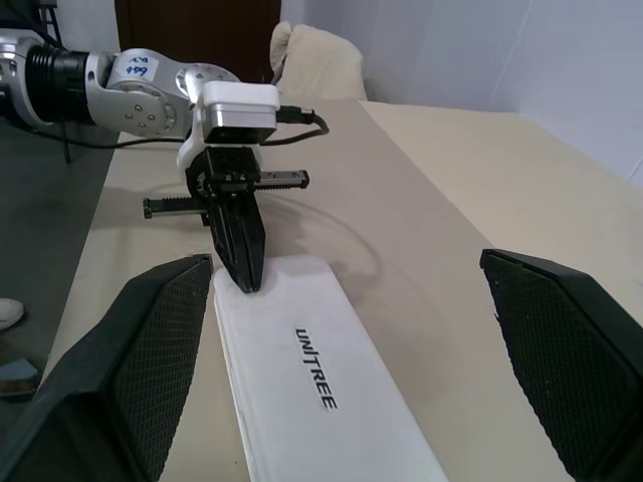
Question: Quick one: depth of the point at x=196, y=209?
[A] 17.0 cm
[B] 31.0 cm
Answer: [B]

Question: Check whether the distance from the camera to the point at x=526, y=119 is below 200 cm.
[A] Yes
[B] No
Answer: [A]

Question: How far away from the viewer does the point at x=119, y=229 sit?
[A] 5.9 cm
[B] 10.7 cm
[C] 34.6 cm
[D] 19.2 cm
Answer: [C]

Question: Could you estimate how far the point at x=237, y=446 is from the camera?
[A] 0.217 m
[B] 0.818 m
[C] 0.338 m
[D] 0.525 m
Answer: [A]

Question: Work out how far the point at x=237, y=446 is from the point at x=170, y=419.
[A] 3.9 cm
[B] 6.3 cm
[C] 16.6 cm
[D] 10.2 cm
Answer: [C]

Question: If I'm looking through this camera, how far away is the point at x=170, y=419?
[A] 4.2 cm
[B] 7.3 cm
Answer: [B]

